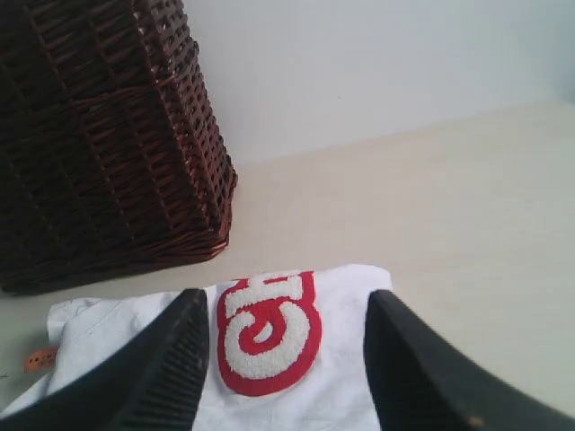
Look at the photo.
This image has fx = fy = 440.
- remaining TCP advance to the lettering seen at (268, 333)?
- 175 millimetres
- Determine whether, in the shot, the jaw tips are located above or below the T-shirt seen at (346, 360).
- above
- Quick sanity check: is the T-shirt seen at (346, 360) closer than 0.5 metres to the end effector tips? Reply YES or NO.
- YES
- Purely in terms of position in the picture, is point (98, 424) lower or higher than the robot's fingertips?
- lower
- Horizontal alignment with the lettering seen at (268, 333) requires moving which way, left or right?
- left
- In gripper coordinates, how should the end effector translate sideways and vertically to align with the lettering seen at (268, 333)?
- left 11 millimetres, then down 139 millimetres
